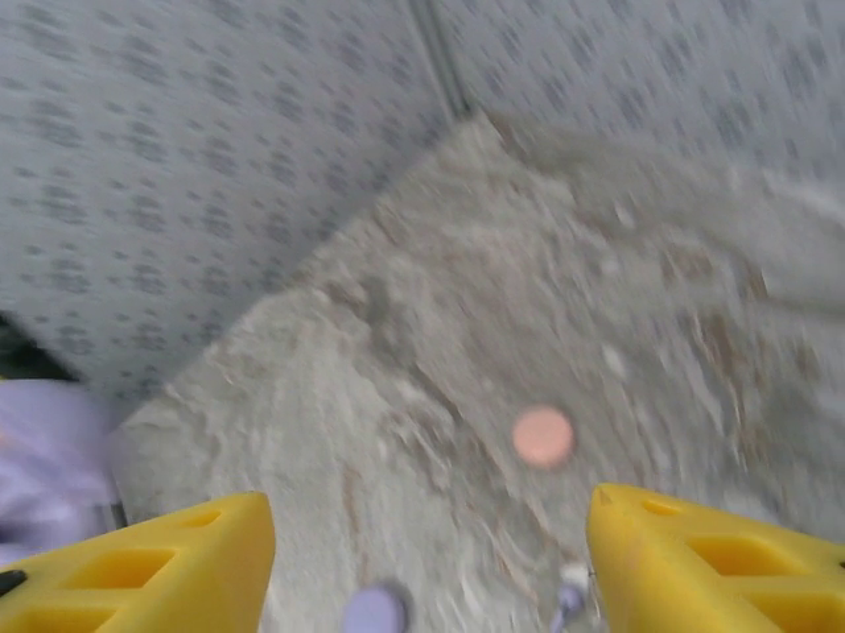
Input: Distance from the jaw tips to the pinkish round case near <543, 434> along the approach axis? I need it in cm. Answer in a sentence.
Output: To be level with the pinkish round case near <543, 434>, the gripper must still advance 26.3 cm.
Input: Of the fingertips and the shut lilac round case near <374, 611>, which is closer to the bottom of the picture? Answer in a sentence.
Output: The shut lilac round case near <374, 611> is nearer the bottom of the picture than the fingertips.
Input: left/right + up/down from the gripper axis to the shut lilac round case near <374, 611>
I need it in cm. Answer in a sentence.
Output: To center the shut lilac round case near <374, 611> on the tool axis, the gripper moves 3.8 cm left and 28.9 cm down.
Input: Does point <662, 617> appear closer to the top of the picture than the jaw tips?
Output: No.
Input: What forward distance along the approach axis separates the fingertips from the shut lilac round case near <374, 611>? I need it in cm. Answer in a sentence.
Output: The along-axis distance from the fingertips to the shut lilac round case near <374, 611> works out to 18.2 cm.
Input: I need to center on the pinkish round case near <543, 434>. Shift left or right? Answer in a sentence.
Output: The pinkish round case near <543, 434> lies to the gripper's right.
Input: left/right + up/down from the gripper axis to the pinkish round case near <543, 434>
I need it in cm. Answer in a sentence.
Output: To line the gripper up with the pinkish round case near <543, 434> in its own frame, it should move 9.5 cm right and 18.9 cm down.
